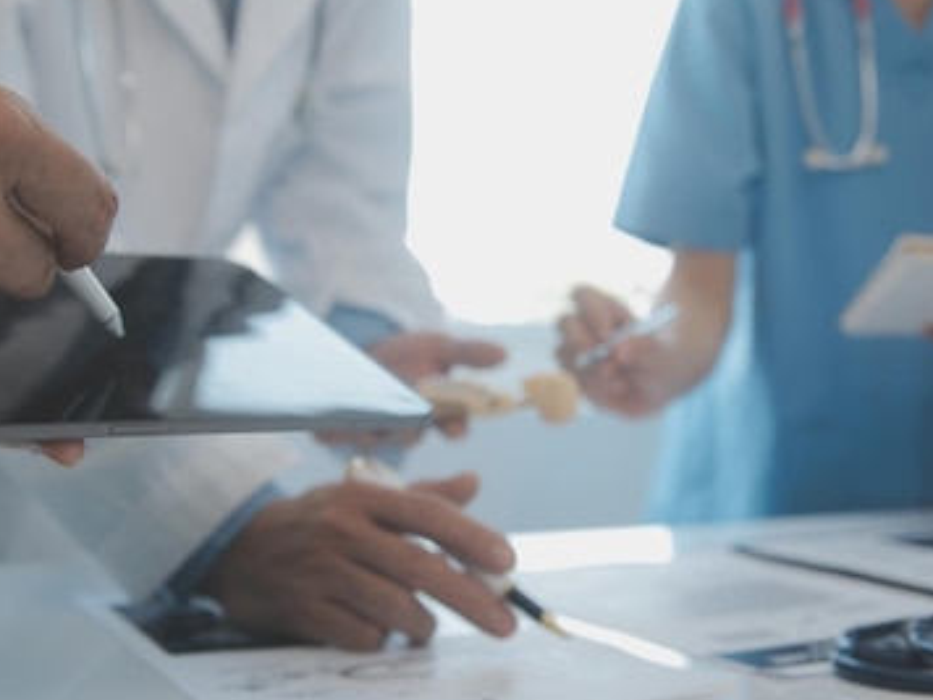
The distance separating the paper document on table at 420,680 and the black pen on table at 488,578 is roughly 7.6 centimeters.
